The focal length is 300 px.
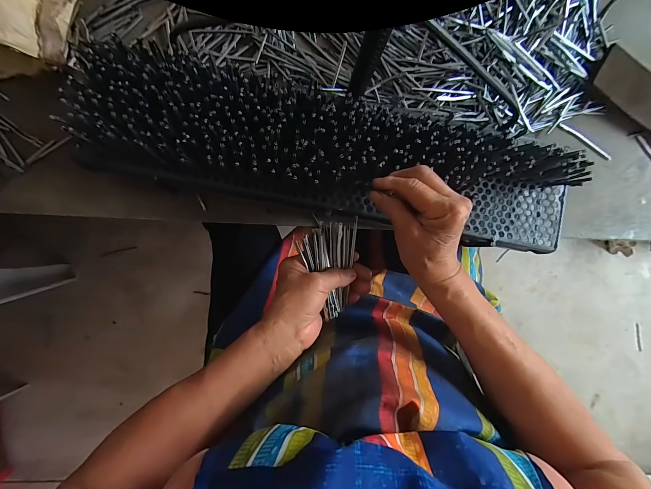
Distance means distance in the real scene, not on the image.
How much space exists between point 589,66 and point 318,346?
59.5cm

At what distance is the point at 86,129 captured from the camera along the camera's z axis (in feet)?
1.031

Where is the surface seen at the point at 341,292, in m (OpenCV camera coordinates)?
(0.019, 0.057, 0.355)

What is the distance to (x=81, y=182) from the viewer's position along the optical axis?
1.370ft

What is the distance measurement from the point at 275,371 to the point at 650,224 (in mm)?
646

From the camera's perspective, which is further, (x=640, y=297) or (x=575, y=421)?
(x=640, y=297)

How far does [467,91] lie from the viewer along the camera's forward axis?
45.2 cm

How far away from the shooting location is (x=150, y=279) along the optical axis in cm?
89.4

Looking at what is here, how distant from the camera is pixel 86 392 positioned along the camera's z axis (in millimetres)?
900

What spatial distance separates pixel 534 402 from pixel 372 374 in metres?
0.145

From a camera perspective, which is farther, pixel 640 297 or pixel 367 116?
pixel 640 297

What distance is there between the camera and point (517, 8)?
447mm

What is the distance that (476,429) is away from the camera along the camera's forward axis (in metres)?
0.261

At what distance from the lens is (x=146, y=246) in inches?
34.99

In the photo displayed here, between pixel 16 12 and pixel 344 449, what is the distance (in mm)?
580

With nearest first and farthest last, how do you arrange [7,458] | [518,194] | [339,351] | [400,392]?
[400,392]
[339,351]
[518,194]
[7,458]

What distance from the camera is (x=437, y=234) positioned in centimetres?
27.4

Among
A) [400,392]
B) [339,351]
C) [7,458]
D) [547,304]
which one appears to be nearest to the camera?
[400,392]

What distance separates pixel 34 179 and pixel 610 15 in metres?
0.912

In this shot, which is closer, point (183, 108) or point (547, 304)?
point (183, 108)

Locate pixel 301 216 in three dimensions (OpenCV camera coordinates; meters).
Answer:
(-0.036, -0.042, 0.453)

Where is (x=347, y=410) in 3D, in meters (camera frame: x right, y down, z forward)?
(0.018, 0.136, 0.245)

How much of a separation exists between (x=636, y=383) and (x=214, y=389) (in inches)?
58.40
